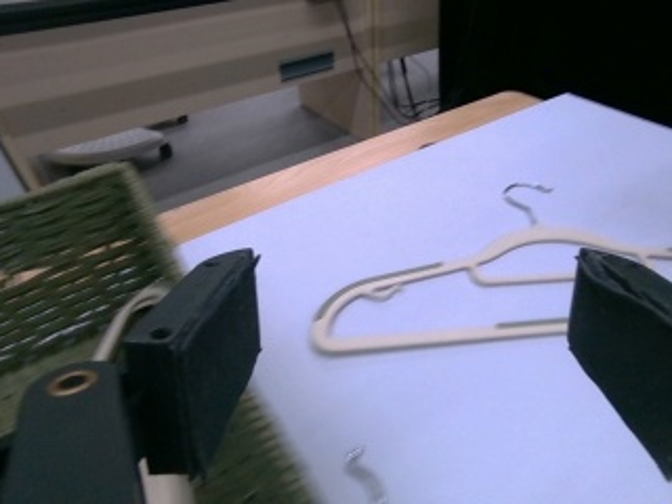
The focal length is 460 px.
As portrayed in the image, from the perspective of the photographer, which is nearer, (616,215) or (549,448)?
(549,448)

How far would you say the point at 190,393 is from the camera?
7.0cm

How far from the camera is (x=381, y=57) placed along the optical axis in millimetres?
1694

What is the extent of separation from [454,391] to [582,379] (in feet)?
0.29

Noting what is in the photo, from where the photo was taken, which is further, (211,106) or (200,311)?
(211,106)

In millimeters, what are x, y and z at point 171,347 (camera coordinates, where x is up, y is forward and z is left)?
(-14, 67, 24)

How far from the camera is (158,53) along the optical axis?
51.78 inches

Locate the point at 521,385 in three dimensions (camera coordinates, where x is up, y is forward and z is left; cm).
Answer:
(-8.8, 29.2, -12.3)

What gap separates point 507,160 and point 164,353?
0.52 meters

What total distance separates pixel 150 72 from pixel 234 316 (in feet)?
4.73

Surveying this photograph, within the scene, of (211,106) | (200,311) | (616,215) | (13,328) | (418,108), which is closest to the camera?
(200,311)

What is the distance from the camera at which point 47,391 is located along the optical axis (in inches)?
2.55

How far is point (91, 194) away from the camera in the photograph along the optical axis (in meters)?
0.31

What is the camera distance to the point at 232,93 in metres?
1.49

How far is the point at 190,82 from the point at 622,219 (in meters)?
1.30

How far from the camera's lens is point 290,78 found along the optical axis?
1.56m

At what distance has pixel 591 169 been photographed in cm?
49.3

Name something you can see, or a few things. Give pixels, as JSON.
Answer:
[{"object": "hanger", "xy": [509, 284]}]
